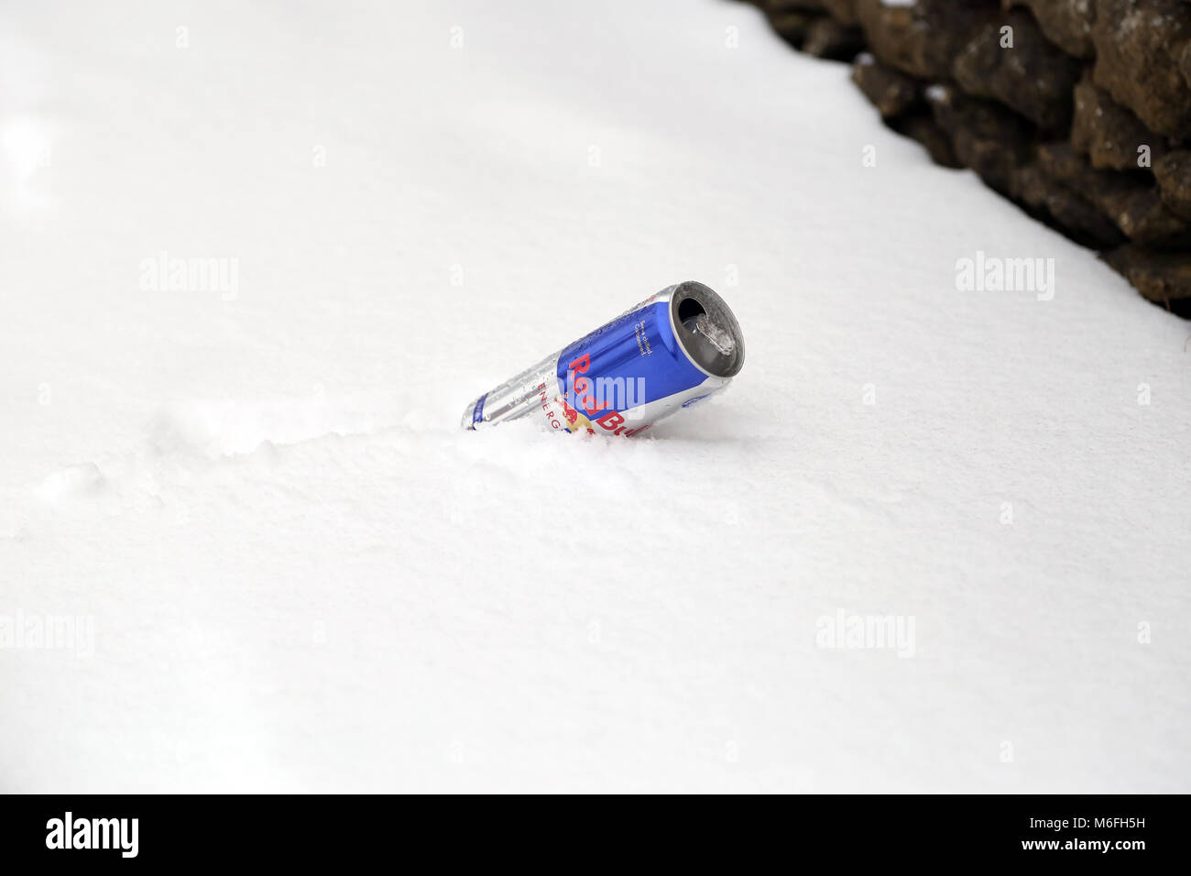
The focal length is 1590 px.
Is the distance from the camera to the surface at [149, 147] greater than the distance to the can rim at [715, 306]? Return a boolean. True
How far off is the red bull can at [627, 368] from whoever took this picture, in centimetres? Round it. 73 centimetres.
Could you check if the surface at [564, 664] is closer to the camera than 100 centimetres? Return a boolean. True
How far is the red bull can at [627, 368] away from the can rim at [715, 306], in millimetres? 53 millimetres.
